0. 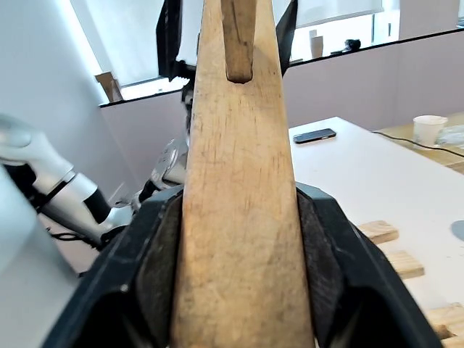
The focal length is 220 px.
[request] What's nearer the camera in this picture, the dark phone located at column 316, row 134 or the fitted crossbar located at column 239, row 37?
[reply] fitted crossbar
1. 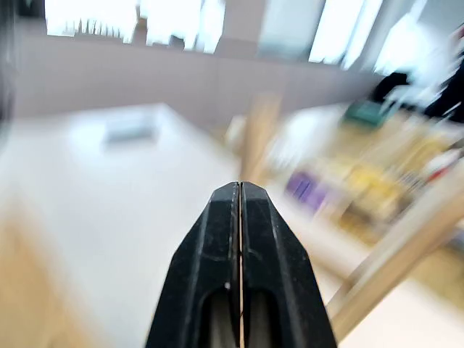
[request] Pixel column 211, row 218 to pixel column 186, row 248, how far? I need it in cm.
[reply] 1.2
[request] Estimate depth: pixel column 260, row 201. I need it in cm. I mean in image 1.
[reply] 7.4
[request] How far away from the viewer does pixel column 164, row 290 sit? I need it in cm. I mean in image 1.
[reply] 5.9
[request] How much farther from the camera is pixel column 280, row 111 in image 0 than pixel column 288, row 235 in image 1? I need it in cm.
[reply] 3.5
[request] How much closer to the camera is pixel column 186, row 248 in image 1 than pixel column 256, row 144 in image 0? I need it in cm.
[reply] 2.7
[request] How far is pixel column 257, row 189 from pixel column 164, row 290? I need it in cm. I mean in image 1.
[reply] 4.5
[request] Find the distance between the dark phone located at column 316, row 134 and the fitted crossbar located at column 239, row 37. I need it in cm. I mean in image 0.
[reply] 87.3
